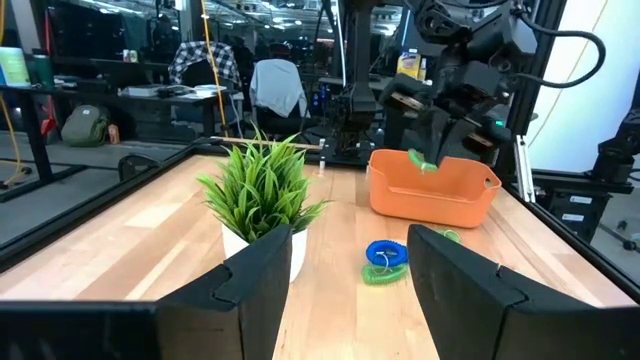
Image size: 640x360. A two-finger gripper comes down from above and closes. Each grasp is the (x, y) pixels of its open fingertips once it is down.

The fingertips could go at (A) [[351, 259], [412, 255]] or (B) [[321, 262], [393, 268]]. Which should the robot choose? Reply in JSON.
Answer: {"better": "A", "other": "finger_hits_object"}

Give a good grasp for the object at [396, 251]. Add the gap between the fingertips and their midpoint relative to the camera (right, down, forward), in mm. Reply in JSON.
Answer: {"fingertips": [[364, 267], [405, 252]], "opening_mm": 71, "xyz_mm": [81, 97, 414]}

